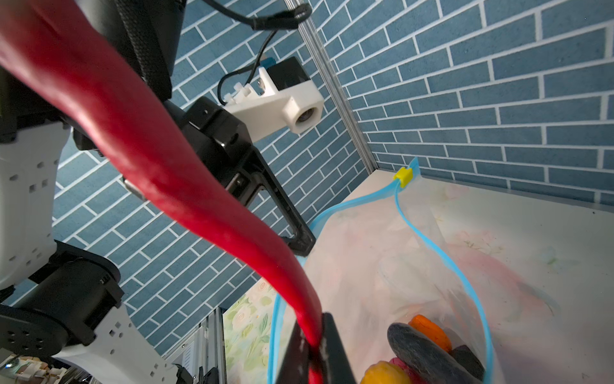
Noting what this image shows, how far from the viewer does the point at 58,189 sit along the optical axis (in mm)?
504

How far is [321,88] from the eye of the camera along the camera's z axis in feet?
2.357

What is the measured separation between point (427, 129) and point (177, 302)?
86.2 cm

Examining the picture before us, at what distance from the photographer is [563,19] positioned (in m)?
0.278

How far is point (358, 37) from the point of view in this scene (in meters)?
0.542

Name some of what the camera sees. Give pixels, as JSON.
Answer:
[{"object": "long red strip", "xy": [172, 172]}]

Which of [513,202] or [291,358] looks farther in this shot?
[513,202]

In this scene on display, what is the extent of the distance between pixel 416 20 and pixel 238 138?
47.0 cm

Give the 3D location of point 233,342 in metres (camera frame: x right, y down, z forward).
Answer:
(-0.208, 0.350, 0.570)

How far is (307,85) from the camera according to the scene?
0.171 meters

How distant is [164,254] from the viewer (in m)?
0.626

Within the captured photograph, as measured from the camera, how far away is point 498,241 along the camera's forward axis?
39.7 cm

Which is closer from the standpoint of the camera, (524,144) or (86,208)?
(524,144)

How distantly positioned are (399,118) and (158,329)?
3.046 feet

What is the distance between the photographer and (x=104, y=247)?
1.848ft

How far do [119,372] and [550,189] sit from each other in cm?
75.7

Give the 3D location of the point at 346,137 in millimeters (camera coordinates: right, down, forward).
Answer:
(127, -219, 801)

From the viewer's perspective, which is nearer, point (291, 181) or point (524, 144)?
point (524, 144)
